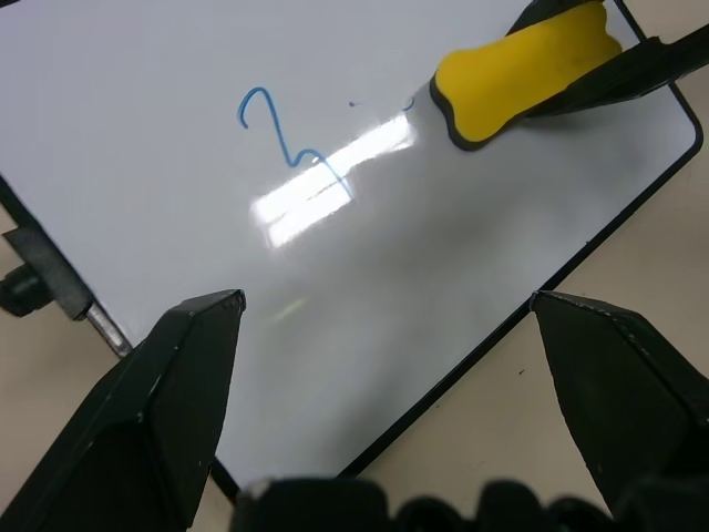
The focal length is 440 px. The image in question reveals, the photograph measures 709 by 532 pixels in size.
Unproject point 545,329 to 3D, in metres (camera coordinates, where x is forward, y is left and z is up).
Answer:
(0.101, -0.044, -0.014)

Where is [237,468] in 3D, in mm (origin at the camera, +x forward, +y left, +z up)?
(143, 38, -65)

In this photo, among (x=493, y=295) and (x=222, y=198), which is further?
(x=493, y=295)

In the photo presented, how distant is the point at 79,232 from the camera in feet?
0.452

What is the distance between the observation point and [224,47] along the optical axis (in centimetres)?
16.0

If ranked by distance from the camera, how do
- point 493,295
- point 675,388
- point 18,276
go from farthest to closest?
1. point 493,295
2. point 18,276
3. point 675,388

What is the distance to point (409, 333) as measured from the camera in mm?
166

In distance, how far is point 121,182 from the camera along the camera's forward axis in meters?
0.143

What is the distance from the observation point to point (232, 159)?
6.12 inches

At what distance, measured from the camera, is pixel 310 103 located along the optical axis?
0.549 ft

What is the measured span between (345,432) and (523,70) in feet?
0.492

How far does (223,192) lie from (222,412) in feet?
0.289

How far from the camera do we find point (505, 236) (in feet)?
0.605

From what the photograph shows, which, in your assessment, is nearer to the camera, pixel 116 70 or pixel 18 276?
pixel 18 276

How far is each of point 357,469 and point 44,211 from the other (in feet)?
0.438

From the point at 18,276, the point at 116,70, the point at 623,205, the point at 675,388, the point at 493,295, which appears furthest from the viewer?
the point at 623,205

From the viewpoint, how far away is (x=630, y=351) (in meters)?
0.070

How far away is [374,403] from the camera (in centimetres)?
15.9

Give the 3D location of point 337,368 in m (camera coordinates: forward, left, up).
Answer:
(0.157, 0.006, -0.036)

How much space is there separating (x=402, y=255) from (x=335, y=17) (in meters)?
0.100

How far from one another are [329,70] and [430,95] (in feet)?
0.144

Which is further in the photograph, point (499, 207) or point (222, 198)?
point (499, 207)

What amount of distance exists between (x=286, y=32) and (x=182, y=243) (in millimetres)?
91
